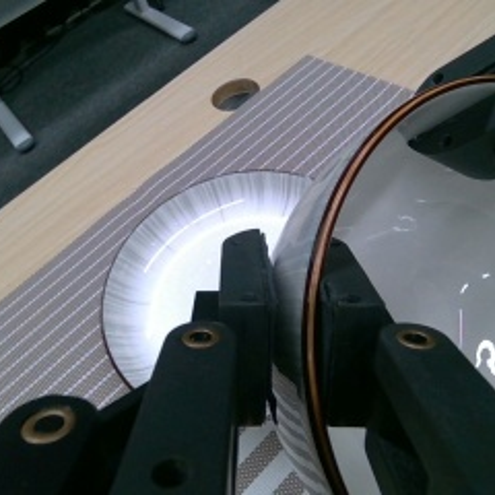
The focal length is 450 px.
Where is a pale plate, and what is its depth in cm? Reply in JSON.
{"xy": [168, 271], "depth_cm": 32.7}
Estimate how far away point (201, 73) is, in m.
0.485
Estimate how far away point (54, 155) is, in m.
1.577
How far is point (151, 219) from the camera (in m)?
0.332
